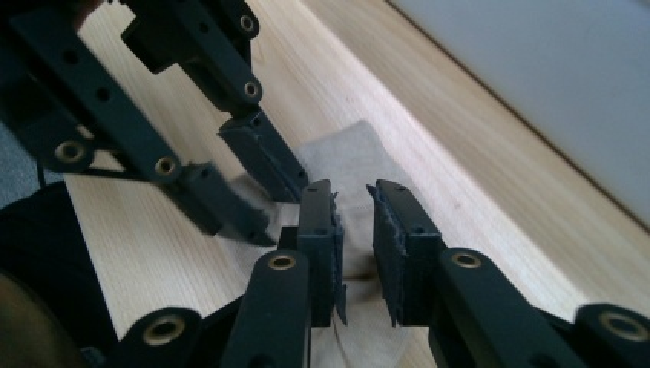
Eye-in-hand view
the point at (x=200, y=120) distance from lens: 0.187 m
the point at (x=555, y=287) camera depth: 0.143 m
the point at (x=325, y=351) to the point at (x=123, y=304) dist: 0.091 m
